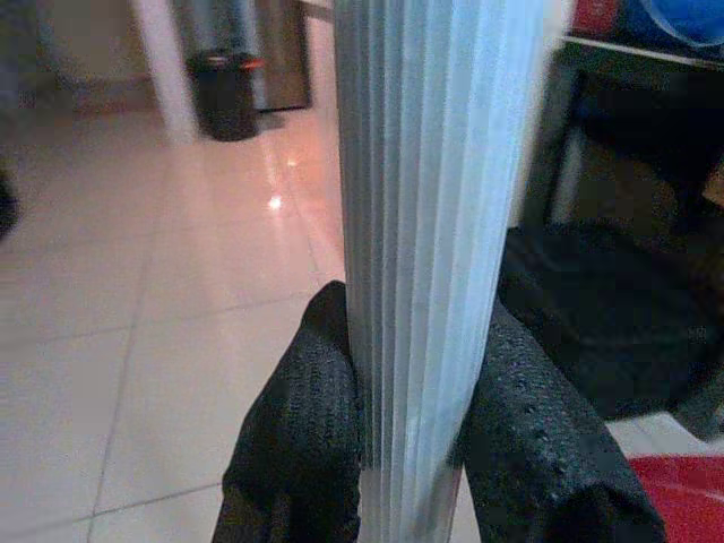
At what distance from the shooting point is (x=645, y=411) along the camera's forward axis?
37.80 inches

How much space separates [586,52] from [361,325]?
1.186m

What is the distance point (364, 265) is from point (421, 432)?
0.029m

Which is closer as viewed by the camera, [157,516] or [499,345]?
[499,345]

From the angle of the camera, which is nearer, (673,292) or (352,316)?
(352,316)

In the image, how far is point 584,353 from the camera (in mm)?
853

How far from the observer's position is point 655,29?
873 millimetres

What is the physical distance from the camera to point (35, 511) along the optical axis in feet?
2.747

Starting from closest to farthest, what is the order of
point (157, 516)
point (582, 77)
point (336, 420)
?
point (336, 420) → point (157, 516) → point (582, 77)

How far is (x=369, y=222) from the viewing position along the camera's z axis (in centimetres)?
6.1

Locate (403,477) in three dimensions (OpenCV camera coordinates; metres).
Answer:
(0.006, 0.035, 0.078)

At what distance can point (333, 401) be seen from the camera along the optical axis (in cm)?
6.4

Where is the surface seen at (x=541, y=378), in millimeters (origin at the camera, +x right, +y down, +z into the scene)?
(25, 15, 66)

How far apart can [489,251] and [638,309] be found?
999 mm

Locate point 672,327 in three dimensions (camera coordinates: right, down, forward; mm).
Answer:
(585, 101, 870)

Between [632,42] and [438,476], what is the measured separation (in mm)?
1114

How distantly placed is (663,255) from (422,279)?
1201 millimetres

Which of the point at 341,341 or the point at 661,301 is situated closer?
the point at 341,341

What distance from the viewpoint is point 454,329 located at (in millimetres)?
64

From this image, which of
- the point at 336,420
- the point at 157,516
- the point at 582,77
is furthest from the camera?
the point at 582,77

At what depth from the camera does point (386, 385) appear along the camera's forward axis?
2.69 inches

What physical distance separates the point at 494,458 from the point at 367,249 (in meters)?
0.034

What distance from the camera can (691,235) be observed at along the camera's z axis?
3.173ft
